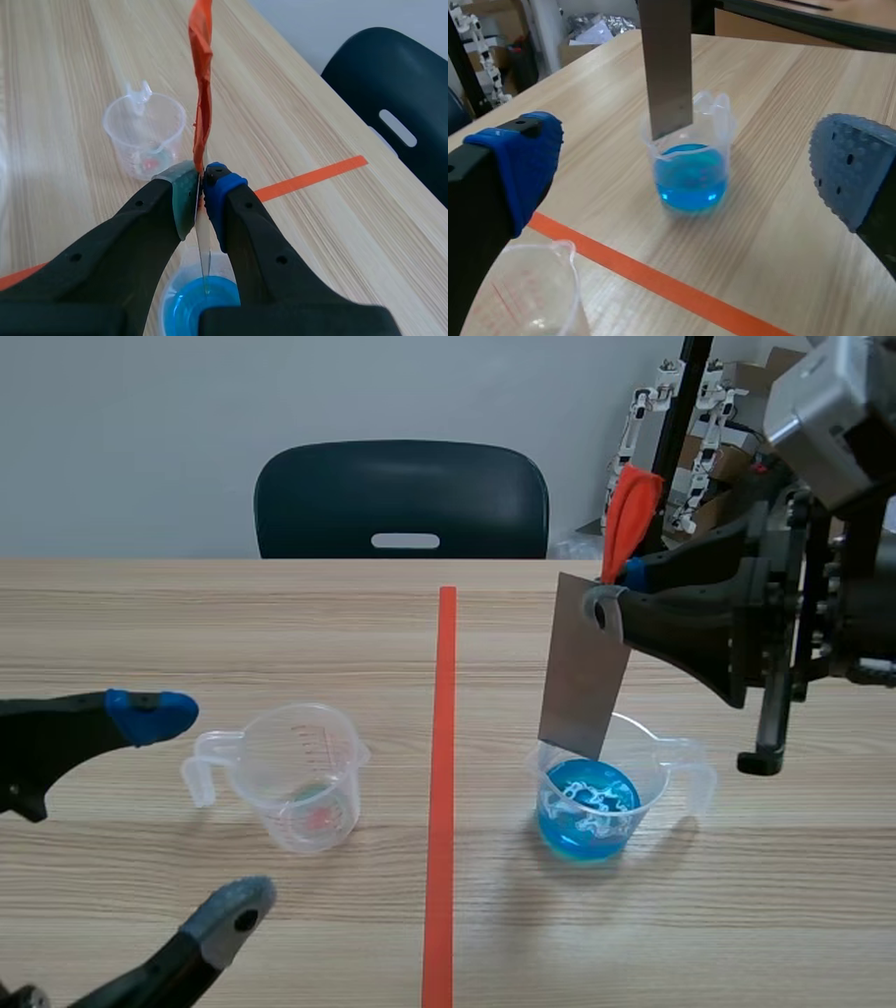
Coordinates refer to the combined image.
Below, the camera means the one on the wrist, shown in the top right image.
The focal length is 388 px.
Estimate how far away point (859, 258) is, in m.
0.33
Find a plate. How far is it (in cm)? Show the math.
Position in the image: (665, 51)
Opposite edges: (642, 49), (690, 44)
Size in pixels = sqrt((690 - 642)^2 + (49 - 44)^2) = 48 px
Real size ≈ 3.9 cm
Depth = focal length * real size / size in pixels = 388 * 3.9 / 48 = 31.5 cm
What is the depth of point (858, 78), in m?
0.58
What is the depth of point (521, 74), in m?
2.37
